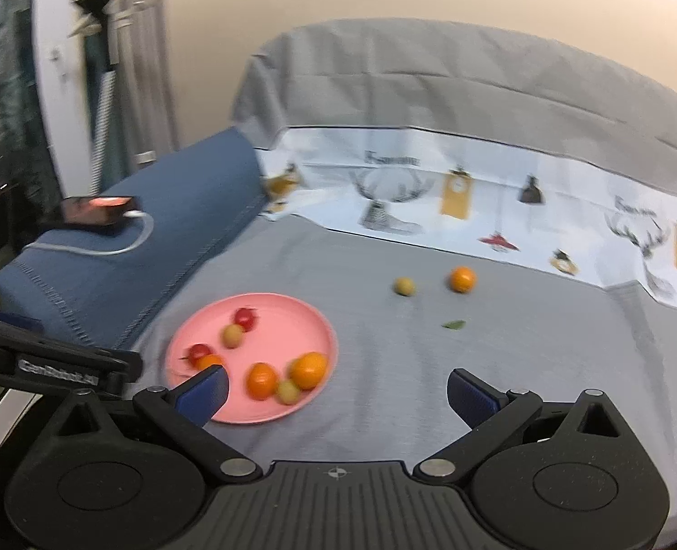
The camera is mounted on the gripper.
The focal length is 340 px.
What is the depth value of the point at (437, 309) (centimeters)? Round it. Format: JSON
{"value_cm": 46}
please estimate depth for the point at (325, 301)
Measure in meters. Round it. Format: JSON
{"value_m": 0.48}
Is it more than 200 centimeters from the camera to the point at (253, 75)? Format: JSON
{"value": false}
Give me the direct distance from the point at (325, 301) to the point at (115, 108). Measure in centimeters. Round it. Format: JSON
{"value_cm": 79}
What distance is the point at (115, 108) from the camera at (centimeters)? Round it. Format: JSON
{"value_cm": 69}
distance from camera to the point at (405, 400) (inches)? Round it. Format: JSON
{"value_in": 14}
